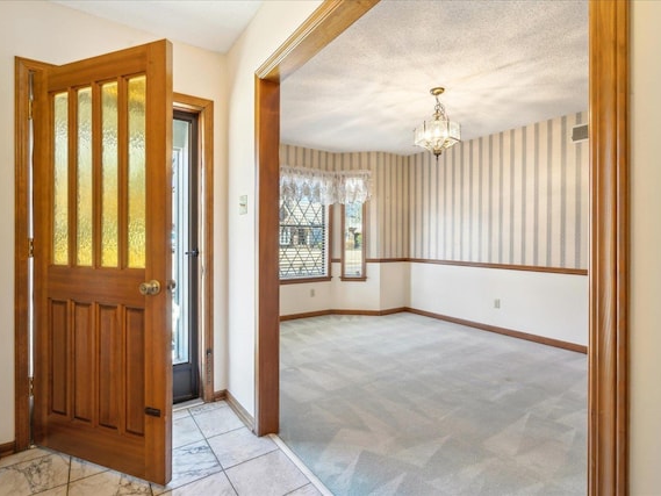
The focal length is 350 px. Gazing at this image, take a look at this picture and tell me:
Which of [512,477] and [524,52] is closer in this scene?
[512,477]

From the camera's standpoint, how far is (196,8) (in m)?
2.06

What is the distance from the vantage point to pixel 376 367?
332cm

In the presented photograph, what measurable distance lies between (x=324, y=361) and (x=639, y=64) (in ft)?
10.6

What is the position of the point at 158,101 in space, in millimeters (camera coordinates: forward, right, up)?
(1645, -819, 696)

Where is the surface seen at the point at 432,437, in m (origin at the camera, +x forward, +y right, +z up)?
(2.16, 0.62, -1.16)

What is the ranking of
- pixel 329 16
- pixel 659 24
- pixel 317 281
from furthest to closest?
1. pixel 317 281
2. pixel 329 16
3. pixel 659 24

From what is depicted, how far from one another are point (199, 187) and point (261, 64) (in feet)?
3.25

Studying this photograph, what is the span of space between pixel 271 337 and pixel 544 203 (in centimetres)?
371

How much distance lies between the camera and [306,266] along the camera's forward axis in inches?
216

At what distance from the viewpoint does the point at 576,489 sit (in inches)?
68.2

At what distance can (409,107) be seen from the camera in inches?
145

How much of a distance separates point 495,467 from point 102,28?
3.44 metres

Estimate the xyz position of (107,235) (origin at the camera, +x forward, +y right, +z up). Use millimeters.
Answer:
(1770, -1146, 66)

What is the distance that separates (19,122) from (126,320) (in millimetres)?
1271

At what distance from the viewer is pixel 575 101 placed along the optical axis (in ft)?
11.6

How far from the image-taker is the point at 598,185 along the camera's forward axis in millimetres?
728

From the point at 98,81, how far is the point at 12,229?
0.95 meters

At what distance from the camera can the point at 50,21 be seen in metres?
2.00

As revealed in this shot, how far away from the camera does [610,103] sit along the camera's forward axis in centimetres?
70

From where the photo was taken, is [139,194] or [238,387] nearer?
[139,194]

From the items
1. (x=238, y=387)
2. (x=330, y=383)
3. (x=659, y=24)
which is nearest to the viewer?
(x=659, y=24)

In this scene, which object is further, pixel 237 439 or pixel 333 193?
pixel 333 193
